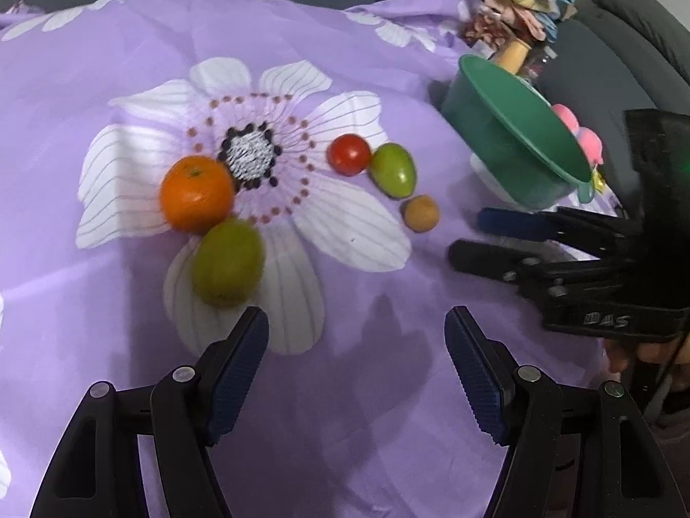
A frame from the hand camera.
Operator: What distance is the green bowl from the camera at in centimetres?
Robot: around 23.7 cm
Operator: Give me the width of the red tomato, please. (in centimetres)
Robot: around 3.0 cm
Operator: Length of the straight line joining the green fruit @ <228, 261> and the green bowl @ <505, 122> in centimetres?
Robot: around 23.4 cm
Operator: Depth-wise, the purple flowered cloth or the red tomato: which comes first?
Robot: the purple flowered cloth
